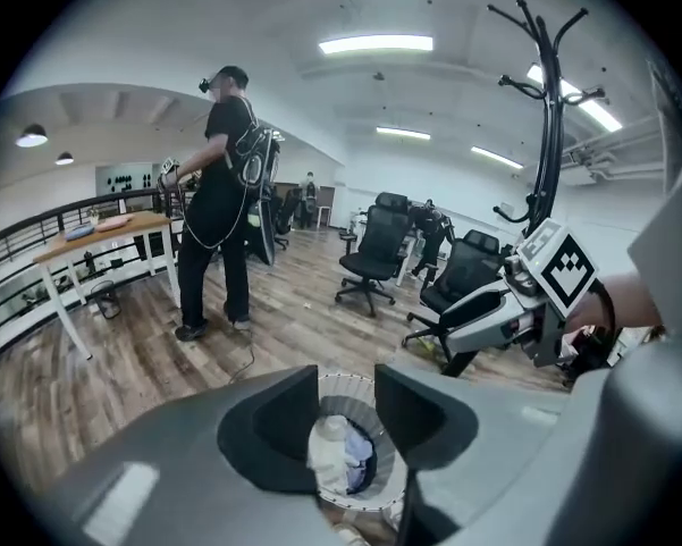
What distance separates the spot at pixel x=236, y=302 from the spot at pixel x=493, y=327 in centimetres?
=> It's about 137.2 cm.
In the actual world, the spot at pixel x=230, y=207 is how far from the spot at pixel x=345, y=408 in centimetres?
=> 113.2 cm or so.
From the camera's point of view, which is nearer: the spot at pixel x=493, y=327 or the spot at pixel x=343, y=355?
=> It looks like the spot at pixel x=493, y=327 is nearer.
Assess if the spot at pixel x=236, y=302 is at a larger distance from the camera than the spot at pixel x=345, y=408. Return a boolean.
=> True
